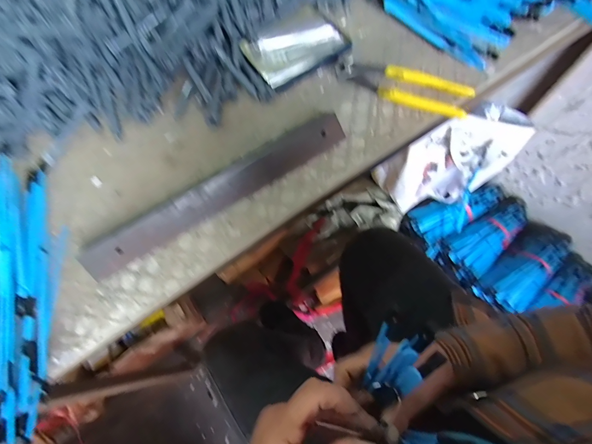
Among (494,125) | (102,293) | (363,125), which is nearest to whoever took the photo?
(102,293)

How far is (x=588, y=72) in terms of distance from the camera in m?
0.64

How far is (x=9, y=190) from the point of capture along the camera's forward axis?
0.36 meters

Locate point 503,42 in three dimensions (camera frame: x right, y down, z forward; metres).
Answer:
(0.259, -0.224, 0.407)

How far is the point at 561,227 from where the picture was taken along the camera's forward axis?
2.952ft

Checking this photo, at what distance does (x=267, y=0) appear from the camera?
0.45 metres

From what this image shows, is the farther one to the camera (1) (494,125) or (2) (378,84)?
(1) (494,125)

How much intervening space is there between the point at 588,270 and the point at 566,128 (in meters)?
0.41

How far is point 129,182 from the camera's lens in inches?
15.45

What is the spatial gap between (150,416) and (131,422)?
0.05 metres

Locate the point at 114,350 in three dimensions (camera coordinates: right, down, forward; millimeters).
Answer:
(-482, 342, 866)

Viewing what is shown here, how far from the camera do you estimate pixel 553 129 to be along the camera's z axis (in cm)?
78.1

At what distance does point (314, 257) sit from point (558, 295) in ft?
2.17

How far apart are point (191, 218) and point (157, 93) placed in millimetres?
184

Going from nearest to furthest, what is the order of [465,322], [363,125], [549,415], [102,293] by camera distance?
[549,415] → [102,293] → [363,125] → [465,322]

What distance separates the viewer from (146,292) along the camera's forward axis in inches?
13.38

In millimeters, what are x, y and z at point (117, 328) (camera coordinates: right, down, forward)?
(-180, 108, 330)

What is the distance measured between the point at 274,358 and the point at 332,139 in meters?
0.38

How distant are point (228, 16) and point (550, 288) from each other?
0.96 metres

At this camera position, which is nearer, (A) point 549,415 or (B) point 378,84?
(A) point 549,415

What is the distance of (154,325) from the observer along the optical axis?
884mm

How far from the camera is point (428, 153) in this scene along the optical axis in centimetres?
78.9

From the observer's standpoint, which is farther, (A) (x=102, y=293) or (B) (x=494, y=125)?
(B) (x=494, y=125)
